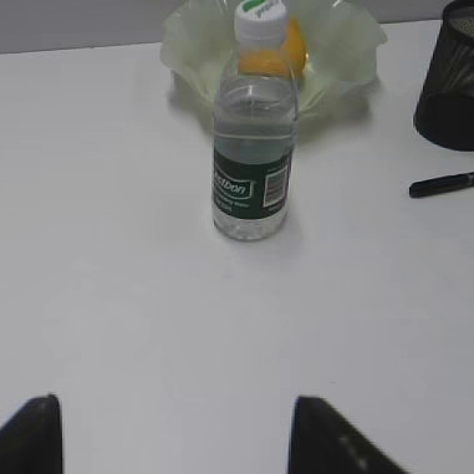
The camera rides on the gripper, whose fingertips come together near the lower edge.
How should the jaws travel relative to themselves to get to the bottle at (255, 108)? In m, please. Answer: right by 0.057 / up by 0.035 / forward by 0.311
